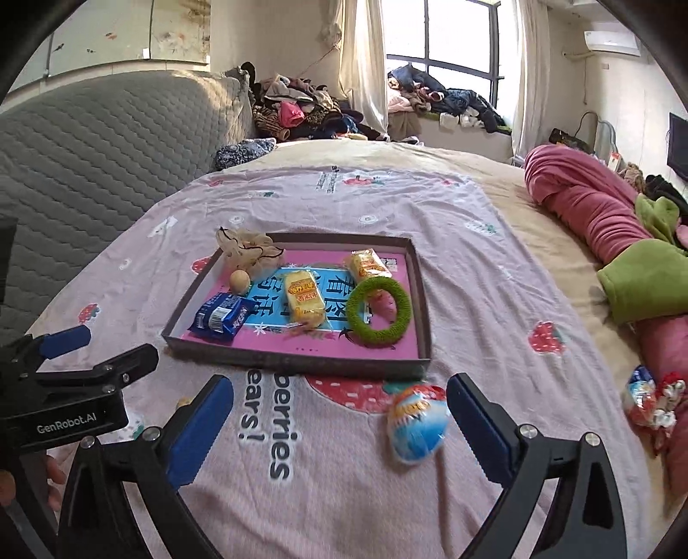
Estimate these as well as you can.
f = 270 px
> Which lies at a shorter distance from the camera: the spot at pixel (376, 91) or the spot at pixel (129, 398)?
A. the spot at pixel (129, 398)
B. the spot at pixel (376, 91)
A
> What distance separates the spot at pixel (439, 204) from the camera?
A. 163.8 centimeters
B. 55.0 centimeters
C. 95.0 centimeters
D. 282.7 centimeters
B
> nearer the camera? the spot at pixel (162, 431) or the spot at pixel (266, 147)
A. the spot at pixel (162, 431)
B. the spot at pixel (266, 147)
A
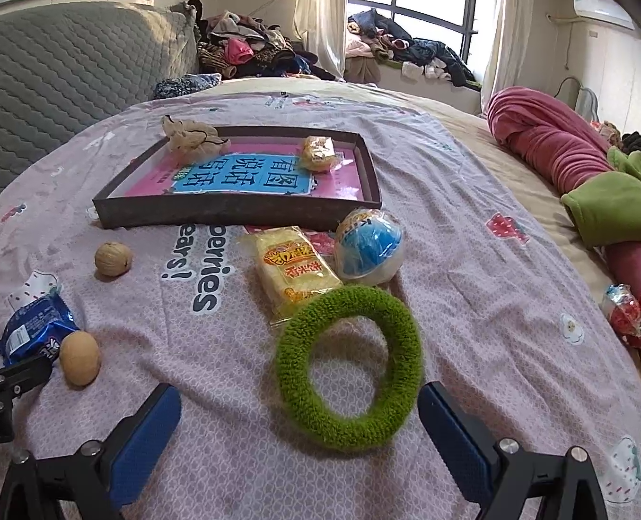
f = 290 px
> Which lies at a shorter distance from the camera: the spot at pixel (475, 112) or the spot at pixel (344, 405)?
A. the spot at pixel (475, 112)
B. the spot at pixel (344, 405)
B
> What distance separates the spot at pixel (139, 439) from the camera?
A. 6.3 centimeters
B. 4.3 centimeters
A
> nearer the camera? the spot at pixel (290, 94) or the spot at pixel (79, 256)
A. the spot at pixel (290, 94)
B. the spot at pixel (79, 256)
B
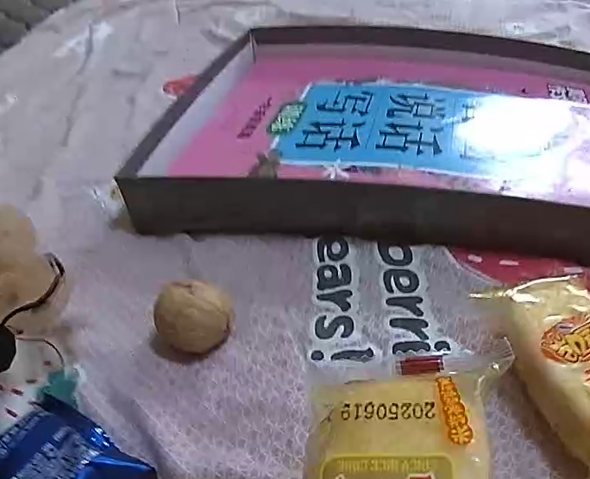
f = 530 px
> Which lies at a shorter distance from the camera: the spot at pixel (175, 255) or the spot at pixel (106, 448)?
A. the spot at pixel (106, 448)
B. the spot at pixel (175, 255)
A
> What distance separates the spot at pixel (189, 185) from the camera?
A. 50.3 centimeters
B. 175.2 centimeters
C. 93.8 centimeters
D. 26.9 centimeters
D
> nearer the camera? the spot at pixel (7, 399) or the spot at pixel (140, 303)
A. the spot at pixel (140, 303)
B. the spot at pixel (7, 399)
B
